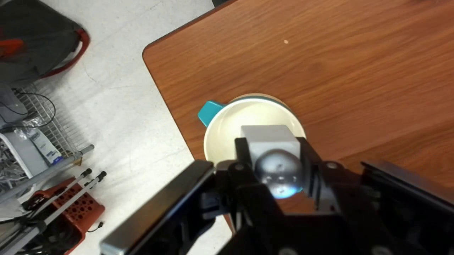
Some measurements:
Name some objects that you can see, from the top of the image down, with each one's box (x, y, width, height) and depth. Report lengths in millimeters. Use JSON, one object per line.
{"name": "black red bag", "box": [0, 0, 90, 87], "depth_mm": 994}
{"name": "metal wire basket", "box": [15, 84, 62, 74], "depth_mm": 1149}
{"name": "white teal bowl", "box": [198, 94, 108, 71], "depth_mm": 373}
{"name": "metal pole", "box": [0, 144, 94, 60], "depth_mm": 1118}
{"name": "metal pole", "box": [0, 171, 106, 84], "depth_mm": 913}
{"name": "red plastic basket", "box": [34, 177, 71, 78], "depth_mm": 1278}

